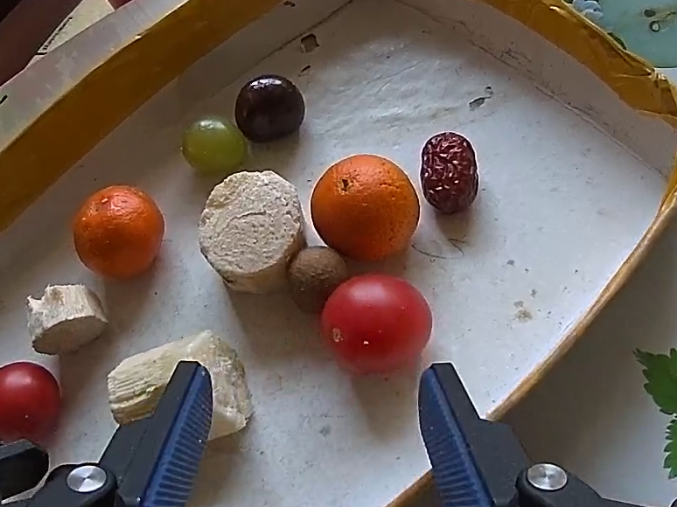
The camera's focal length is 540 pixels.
(1) Can I get the width of the red date?
Solution: Approximately 2.0 cm.
(2) What's the depth to the brown longan?
Solution: Estimated at 16.6 cm.
(3) What's the camera depth reading for the red date?
Solution: The depth is 17.8 cm.
